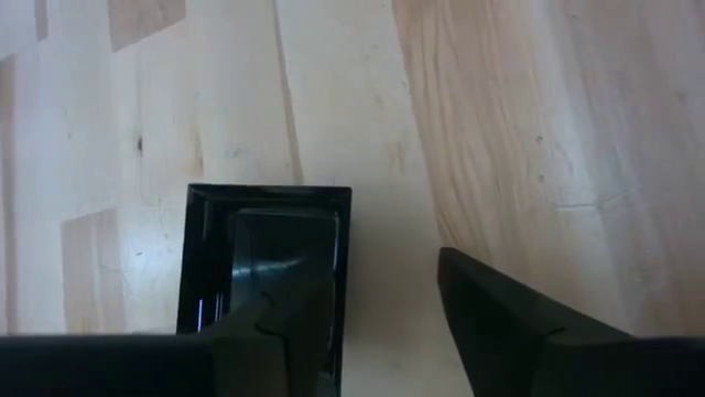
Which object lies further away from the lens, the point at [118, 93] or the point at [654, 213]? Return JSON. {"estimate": "point at [118, 93]"}
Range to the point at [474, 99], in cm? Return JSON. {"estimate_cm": 10.0}
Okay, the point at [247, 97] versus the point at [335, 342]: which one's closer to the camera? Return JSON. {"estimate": "point at [335, 342]"}
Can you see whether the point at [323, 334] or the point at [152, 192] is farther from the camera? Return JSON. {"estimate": "point at [152, 192]"}
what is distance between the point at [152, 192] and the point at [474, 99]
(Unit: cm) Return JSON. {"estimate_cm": 12.1}
